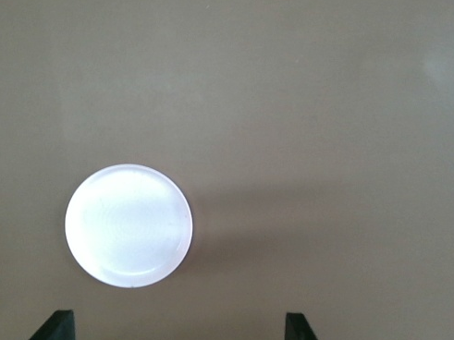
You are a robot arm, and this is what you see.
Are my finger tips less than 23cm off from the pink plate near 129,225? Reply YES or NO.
NO.

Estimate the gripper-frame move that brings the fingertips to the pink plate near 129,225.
Left by 10.3cm, down by 3.6cm and forward by 37.6cm.

